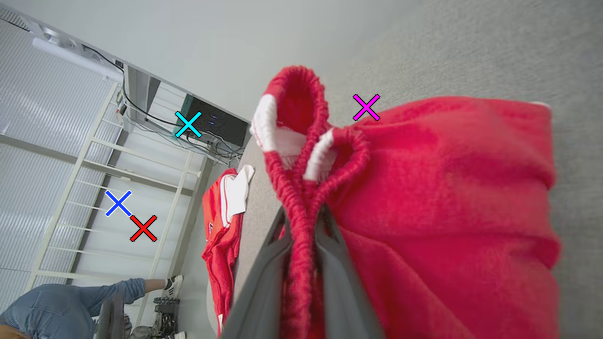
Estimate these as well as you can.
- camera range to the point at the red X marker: 229 cm
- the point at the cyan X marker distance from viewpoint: 151 cm
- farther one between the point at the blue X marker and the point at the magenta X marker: the point at the blue X marker
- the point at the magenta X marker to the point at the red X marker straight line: 268 cm
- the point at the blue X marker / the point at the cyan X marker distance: 135 cm
